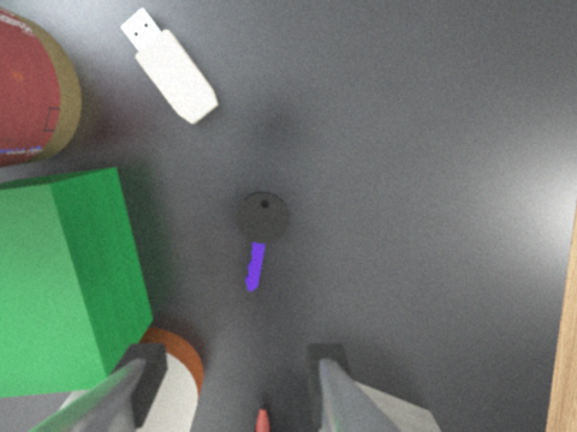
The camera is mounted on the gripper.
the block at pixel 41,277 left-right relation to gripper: Left
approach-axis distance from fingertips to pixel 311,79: 7.9 centimeters
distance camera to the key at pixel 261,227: 15.7 centimeters
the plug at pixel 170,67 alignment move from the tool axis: Left 3.2 centimeters / up 8.1 centimeters
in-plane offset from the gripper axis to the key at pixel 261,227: Right 0.4 centimeters / up 1.3 centimeters
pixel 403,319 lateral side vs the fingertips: Right
